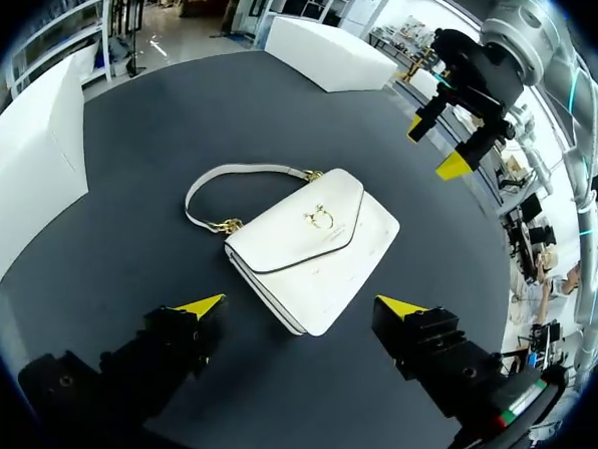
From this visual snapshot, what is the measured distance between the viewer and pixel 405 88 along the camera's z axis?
3.287 ft

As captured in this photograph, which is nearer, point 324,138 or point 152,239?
point 152,239

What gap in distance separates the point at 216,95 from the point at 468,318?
765mm

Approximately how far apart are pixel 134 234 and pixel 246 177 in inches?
7.13

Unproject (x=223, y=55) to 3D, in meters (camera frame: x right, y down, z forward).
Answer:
(-0.237, -0.527, 0.476)

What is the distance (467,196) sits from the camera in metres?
0.601

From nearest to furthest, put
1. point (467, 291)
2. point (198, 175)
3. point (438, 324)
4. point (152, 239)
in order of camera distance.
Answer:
point (438, 324) → point (152, 239) → point (198, 175) → point (467, 291)

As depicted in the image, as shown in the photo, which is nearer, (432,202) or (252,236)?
(252,236)

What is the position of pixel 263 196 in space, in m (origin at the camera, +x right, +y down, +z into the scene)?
(-0.051, -0.041, 0.303)

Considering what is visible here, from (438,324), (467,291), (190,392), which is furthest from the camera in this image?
(467,291)

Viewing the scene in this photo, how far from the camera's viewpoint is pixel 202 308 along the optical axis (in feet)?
0.276

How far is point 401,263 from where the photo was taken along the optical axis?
339 mm

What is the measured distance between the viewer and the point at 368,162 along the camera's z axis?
1.414 feet

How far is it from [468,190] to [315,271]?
788 mm

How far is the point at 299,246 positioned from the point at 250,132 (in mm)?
246

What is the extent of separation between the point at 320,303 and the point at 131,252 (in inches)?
9.17

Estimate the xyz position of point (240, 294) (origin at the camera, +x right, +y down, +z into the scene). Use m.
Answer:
(-0.069, 0.082, 0.233)

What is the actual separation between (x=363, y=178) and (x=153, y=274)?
0.389 metres

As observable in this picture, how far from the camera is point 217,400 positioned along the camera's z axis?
0.165 m

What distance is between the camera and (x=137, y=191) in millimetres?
235

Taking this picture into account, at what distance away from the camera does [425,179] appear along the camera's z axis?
505 mm

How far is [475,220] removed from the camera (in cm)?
55.0
